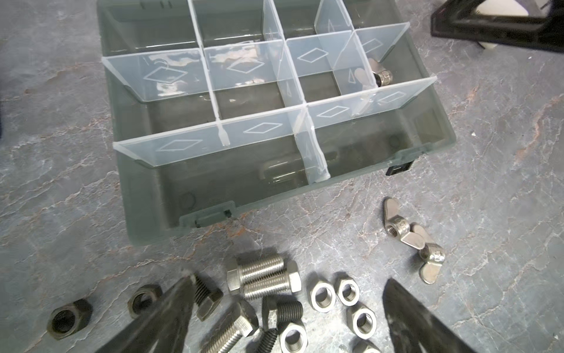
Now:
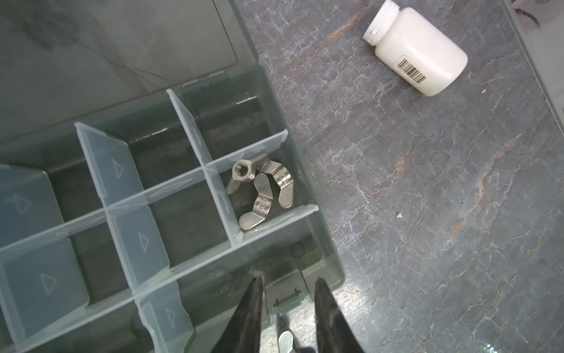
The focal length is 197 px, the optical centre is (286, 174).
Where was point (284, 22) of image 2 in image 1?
out of view
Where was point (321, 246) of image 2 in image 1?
[418, 137]
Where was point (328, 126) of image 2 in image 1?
hidden
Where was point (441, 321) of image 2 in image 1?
[516, 229]
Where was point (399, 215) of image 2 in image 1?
[473, 134]
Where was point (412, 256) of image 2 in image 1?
[487, 168]
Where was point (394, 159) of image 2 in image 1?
[466, 91]
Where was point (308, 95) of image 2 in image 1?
hidden
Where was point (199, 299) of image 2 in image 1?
hidden
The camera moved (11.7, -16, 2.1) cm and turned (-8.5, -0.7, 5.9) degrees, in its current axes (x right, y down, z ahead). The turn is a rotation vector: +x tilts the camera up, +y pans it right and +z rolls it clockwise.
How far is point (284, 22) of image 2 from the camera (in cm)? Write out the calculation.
Match in image 1: out of view, so can't triangulate
Depth ~ 23.3 cm
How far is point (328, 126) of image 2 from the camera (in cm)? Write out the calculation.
Match in image 1: hidden, so can't triangulate
Depth ~ 22.8 cm
